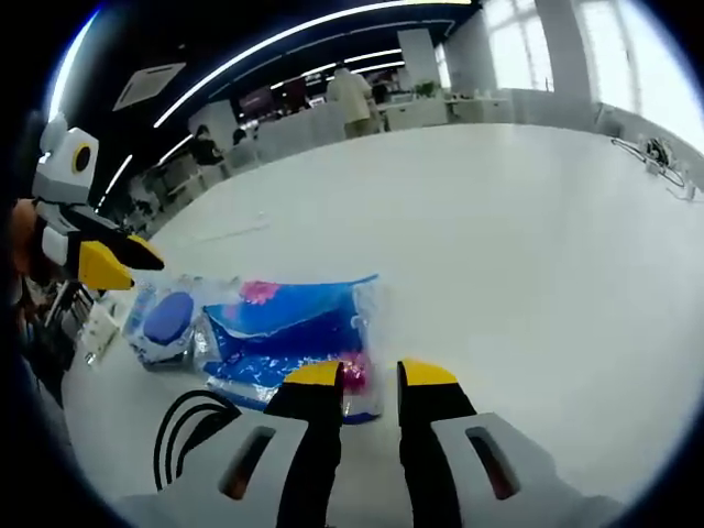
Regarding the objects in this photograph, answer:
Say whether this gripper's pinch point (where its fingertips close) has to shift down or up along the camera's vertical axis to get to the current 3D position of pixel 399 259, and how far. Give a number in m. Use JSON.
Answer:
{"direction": "up", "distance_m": 0.053}

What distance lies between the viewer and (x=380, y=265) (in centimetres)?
19.6

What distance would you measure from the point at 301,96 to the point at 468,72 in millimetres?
3590

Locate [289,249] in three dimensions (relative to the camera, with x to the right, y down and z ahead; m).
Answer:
(-0.085, -0.008, 0.254)

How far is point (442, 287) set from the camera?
16.1 cm

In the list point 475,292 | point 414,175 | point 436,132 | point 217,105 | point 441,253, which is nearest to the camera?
point 475,292

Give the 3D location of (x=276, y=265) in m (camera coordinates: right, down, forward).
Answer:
(-0.094, 0.010, 0.235)

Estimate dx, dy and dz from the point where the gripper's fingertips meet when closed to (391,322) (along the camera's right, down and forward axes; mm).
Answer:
(6, -12, 21)

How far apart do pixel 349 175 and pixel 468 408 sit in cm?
40.9

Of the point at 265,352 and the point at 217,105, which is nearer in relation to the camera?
the point at 265,352

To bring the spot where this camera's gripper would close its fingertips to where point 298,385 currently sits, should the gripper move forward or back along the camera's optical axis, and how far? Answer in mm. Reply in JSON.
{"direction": "back", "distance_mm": 50}

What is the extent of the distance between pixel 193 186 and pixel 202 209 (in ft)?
12.784

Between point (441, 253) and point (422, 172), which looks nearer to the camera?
point (441, 253)

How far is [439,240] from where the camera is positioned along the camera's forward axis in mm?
205

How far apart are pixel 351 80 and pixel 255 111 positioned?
1693 mm

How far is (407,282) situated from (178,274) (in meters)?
0.358

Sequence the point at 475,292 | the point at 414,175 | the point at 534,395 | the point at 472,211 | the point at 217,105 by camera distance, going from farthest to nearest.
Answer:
the point at 217,105 → the point at 414,175 → the point at 472,211 → the point at 475,292 → the point at 534,395

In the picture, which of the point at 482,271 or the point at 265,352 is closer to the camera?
the point at 265,352

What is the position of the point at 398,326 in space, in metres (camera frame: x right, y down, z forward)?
(0.022, 0.045, 0.146)

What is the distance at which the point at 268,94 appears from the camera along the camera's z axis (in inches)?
100.38

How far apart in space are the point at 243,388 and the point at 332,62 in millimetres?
5667

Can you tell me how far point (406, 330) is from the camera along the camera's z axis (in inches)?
5.56

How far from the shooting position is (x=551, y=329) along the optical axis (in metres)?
0.107

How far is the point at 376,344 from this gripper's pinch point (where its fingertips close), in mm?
11

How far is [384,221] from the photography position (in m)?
0.251

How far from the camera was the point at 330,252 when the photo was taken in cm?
23.0

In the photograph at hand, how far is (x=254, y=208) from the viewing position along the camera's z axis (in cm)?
41.2
